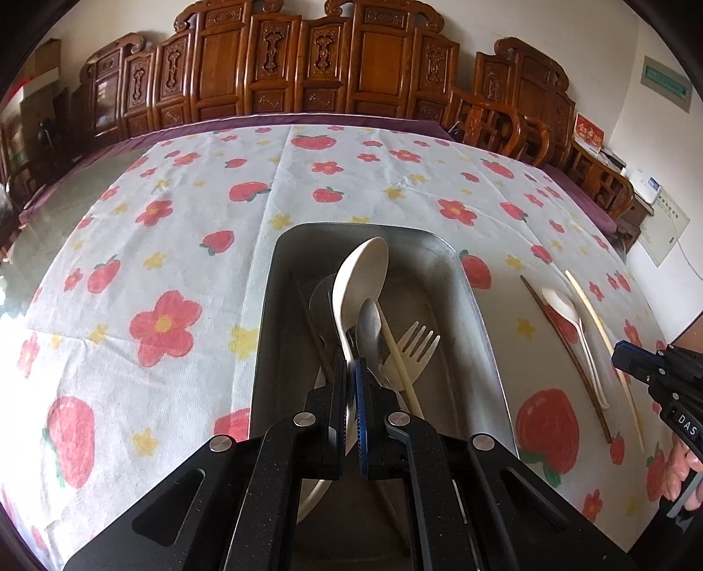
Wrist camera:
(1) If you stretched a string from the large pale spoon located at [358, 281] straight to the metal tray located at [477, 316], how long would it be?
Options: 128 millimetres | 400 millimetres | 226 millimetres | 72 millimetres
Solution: 72 millimetres
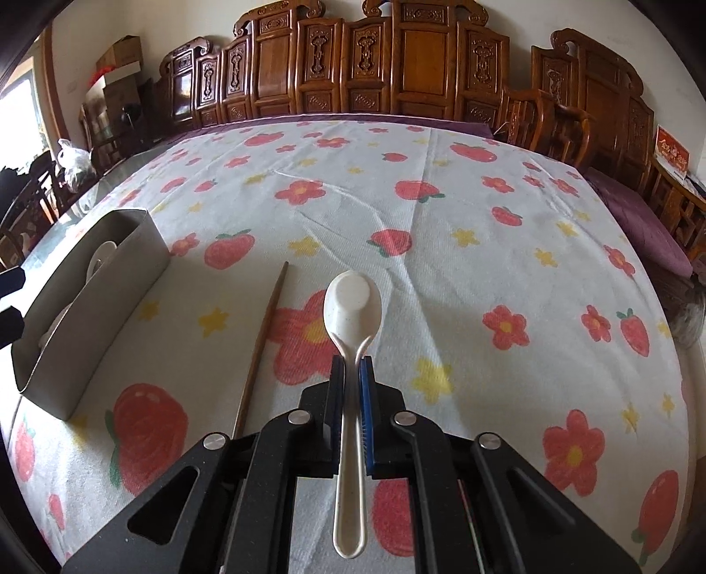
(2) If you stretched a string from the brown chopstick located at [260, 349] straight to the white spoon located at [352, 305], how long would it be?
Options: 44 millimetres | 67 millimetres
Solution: 67 millimetres
